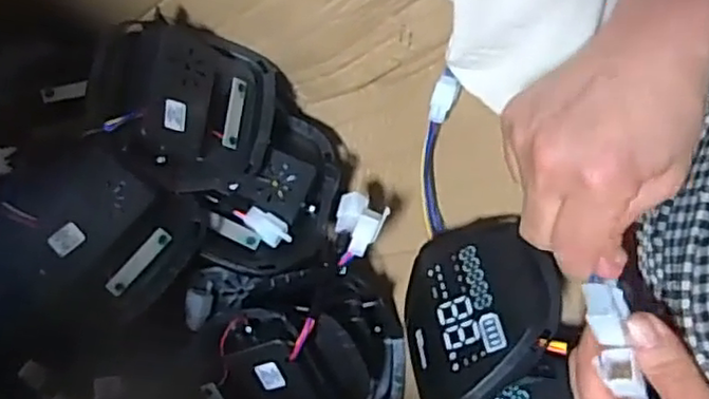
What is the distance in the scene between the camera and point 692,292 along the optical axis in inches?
13.08

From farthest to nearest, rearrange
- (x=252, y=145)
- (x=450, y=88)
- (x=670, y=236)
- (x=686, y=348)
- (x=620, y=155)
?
(x=252, y=145)
(x=450, y=88)
(x=670, y=236)
(x=686, y=348)
(x=620, y=155)

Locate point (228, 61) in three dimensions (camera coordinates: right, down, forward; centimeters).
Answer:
(-9.8, -10.7, 52.5)

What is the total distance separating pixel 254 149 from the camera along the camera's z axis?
50.6cm

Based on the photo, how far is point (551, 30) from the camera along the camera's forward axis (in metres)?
0.39

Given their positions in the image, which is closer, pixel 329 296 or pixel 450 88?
pixel 450 88

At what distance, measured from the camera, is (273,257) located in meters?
0.51

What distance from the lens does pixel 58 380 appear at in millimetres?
478

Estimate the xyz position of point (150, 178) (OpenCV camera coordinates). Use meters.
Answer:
(-0.148, -0.015, 0.488)

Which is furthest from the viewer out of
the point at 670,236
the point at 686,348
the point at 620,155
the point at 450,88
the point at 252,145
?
the point at 252,145

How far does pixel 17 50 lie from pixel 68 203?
0.14m

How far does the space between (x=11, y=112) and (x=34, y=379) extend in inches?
7.91

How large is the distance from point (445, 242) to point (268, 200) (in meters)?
0.14

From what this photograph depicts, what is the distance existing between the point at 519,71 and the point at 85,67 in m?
0.32

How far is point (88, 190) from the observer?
48.2 centimetres

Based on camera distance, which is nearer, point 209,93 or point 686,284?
point 686,284

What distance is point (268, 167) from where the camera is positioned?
1.712 feet

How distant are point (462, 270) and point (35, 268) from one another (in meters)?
0.29

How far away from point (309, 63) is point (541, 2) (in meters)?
0.20

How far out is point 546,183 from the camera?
317 mm

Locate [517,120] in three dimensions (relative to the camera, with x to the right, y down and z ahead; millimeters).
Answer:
(78, -38, 335)

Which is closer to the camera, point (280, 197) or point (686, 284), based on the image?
point (686, 284)

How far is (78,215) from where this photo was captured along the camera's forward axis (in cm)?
47.6
